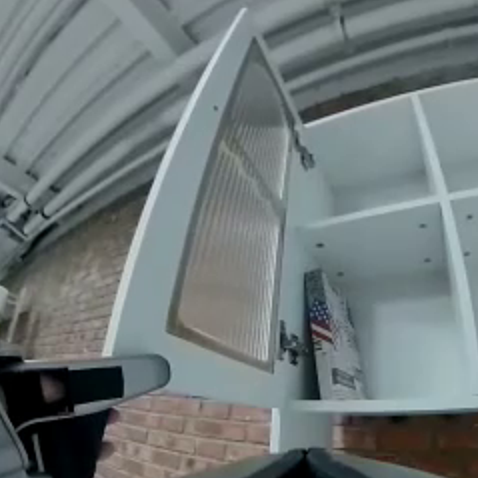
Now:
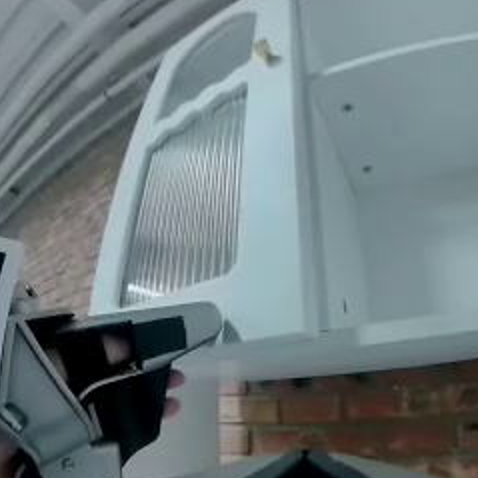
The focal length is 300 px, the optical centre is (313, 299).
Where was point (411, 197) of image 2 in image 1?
out of view
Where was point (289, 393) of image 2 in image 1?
[386, 426]
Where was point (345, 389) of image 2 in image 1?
[436, 425]
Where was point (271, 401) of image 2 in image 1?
[370, 432]
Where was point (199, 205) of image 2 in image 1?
moved
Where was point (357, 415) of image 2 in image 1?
[444, 445]
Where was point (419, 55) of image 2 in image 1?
out of view
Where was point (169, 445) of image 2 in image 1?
hidden
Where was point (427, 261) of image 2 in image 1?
out of view
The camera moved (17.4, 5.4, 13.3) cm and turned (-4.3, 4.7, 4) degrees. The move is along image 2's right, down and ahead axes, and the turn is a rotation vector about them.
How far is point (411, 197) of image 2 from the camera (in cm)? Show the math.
Same point in image 1: out of view, so can't triangulate
Depth: about 48.2 cm
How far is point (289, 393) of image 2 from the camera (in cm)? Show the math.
Same point in image 1: (386, 426)
Lens distortion: too large to triangulate
Depth: about 52.9 cm
